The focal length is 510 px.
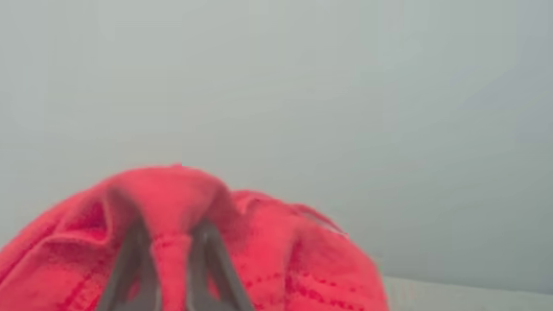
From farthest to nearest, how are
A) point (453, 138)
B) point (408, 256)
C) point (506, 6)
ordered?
point (408, 256) → point (453, 138) → point (506, 6)

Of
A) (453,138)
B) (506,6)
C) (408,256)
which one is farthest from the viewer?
(408,256)

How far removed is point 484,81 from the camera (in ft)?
1.878

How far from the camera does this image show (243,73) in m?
0.601

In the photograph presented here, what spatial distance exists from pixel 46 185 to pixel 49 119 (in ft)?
0.388

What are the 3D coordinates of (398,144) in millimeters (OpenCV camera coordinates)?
(136, -11, 619)

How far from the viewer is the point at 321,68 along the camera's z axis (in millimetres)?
587

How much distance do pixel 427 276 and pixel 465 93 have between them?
0.844 feet

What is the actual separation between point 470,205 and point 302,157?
0.203 m

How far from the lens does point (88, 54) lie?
61.5 centimetres

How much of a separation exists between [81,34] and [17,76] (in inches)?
4.83

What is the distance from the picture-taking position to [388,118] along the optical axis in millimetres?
606

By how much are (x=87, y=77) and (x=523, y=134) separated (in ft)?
1.653

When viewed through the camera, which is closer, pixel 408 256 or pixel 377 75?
pixel 377 75

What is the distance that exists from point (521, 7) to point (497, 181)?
0.193m

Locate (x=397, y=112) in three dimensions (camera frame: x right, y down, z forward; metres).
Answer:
(0.129, -0.046, 0.600)

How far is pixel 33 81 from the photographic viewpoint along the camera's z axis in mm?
643

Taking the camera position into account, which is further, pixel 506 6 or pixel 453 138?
pixel 453 138

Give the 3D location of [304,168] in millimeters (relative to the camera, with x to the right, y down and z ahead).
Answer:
(33, 18, 653)

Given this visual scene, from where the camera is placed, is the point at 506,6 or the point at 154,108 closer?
the point at 506,6

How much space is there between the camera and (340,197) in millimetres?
667

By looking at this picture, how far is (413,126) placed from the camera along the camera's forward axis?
0.607 metres

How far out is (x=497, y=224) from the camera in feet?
2.147
